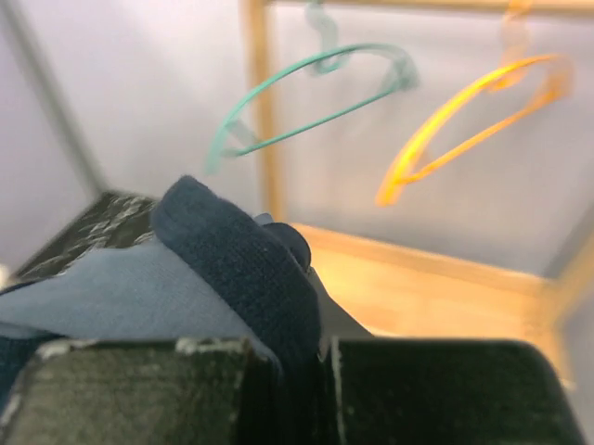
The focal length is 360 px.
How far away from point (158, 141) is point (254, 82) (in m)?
0.483

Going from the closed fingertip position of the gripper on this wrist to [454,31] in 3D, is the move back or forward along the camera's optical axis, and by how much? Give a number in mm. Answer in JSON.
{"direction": "forward", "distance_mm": 400}

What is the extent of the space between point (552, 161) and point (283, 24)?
53.0 centimetres

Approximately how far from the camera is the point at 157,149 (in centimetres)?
89.9

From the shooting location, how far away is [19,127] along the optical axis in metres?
0.812

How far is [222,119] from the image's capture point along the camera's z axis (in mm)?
781

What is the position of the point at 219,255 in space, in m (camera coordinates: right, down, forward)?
(-0.019, 0.007, 0.084)

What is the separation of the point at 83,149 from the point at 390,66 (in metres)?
0.816

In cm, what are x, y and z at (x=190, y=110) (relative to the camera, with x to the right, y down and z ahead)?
(-24.0, -25.3, 78.9)

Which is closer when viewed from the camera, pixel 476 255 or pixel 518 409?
pixel 518 409

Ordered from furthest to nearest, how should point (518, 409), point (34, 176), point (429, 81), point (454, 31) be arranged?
point (34, 176)
point (429, 81)
point (454, 31)
point (518, 409)

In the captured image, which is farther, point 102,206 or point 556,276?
point 102,206

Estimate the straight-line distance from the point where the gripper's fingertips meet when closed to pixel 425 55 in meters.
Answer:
0.564

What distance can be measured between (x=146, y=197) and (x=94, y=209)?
0.141 metres

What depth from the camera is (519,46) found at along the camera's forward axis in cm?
53.9

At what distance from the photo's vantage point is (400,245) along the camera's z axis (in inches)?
34.64

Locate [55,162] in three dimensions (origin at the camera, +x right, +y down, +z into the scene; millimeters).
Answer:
(-624, -163, 914)

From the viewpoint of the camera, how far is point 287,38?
628mm

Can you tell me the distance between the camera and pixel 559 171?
2.128 ft

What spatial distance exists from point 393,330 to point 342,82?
479mm

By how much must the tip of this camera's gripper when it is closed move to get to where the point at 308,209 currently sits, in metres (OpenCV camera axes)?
(0.021, -0.060, 0.738)

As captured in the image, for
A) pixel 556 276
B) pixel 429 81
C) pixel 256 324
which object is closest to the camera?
pixel 256 324

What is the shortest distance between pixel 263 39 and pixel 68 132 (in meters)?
0.702

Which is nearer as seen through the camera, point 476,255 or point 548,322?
point 548,322

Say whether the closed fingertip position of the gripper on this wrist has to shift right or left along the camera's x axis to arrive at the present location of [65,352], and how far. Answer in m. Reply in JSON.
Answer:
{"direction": "left", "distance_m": 0.020}

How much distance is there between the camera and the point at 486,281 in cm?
78.2

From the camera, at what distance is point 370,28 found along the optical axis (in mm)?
579
